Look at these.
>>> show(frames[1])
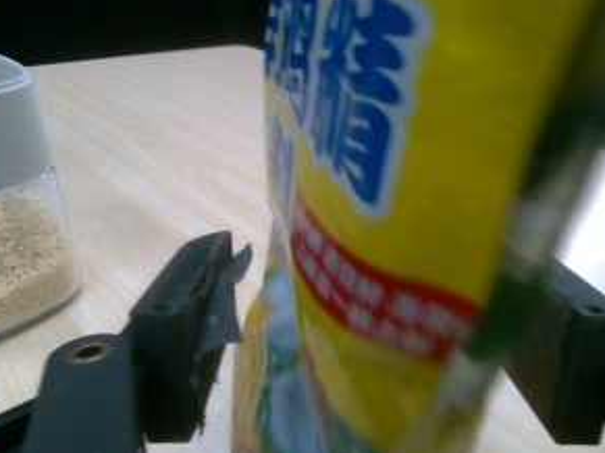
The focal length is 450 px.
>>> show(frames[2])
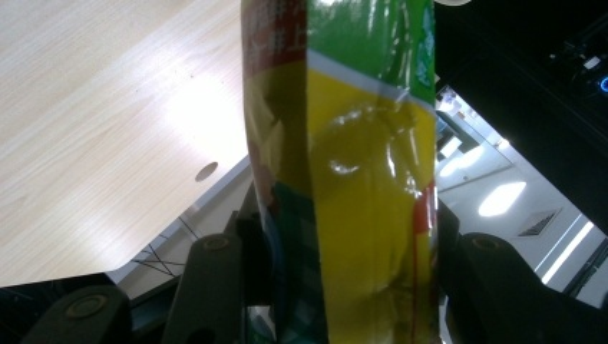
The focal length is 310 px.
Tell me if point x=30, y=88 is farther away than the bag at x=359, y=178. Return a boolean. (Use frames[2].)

true

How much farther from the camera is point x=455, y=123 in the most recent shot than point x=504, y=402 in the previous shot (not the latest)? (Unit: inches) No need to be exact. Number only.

134

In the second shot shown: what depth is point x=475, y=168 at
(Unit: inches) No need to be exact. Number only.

143

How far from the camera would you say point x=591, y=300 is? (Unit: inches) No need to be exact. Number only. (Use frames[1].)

3

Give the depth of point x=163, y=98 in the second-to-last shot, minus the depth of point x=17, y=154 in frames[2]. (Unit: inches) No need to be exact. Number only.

9

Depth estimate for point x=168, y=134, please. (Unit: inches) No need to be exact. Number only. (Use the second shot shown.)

17

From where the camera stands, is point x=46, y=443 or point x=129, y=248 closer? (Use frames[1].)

point x=46, y=443

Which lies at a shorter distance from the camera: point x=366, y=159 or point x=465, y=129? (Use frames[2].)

point x=366, y=159

